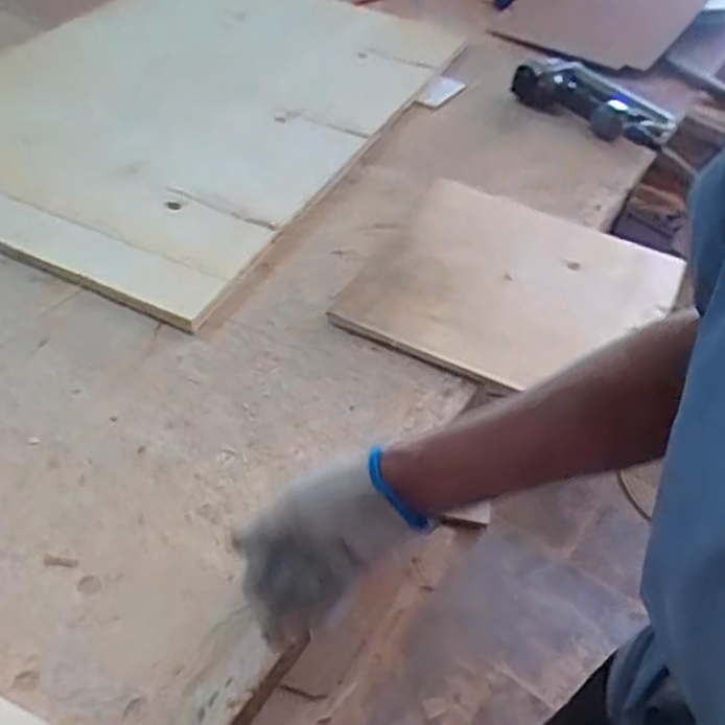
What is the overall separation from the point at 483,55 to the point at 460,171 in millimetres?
318

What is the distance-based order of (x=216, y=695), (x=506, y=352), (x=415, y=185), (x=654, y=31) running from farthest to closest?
(x=654, y=31) > (x=415, y=185) > (x=506, y=352) > (x=216, y=695)

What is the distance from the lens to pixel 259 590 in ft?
1.833

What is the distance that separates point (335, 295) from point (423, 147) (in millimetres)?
319

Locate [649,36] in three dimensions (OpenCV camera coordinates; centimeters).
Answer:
(48.2, -54.8, 124.8)

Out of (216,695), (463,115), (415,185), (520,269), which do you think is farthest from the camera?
(463,115)

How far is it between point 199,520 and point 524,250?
52.1 centimetres

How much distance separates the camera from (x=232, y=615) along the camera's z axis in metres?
0.583

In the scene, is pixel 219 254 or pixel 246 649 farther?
pixel 219 254

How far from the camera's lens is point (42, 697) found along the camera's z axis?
1.731 feet

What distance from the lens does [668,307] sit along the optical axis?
0.881m

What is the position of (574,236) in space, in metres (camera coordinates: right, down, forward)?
(0.271, -0.161, 0.952)

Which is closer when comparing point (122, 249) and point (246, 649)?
point (246, 649)

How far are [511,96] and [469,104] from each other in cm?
7.4

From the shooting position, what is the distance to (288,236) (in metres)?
0.890

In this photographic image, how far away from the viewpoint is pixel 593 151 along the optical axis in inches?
42.58

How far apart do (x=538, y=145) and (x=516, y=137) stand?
0.036m

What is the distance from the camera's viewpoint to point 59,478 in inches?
25.90

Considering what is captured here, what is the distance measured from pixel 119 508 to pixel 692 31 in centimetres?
120.6

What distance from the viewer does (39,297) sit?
0.812m

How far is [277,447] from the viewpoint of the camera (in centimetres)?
70.5

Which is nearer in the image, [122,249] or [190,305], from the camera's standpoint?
[122,249]

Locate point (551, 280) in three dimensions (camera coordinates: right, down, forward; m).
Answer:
(0.224, -0.097, 0.883)
